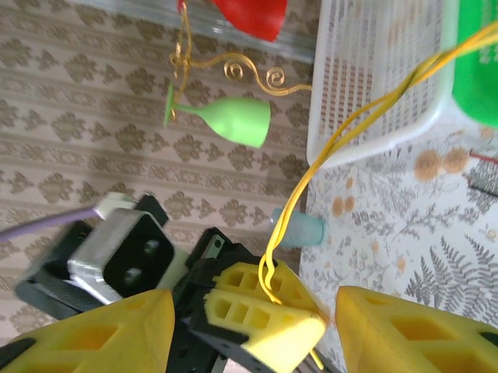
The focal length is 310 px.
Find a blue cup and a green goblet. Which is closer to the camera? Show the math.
Blue cup: at (305, 231), depth ≈ 59.4 cm
Green goblet: at (239, 120), depth ≈ 50.0 cm
Comparison: 50.0 < 59.4
Closer: green goblet
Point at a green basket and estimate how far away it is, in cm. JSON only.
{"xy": [476, 69], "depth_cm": 23.0}
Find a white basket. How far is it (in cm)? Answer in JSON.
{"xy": [372, 42], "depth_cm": 50.3}
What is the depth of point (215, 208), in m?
0.75
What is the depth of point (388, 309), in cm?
7.3
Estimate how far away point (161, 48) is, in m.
0.74
